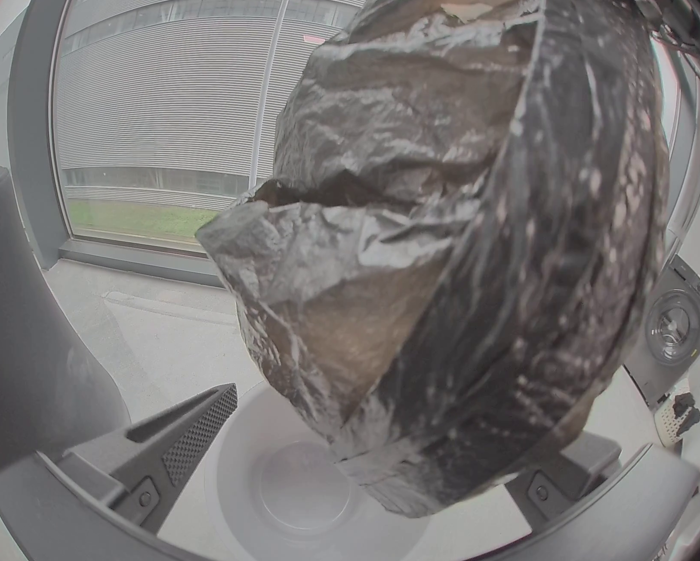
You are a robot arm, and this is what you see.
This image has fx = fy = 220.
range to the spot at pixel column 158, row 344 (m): 0.400
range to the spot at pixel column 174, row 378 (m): 0.362
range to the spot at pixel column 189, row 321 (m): 0.478
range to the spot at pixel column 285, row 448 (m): 0.327
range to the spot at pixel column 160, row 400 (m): 0.316
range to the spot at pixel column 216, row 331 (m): 0.487
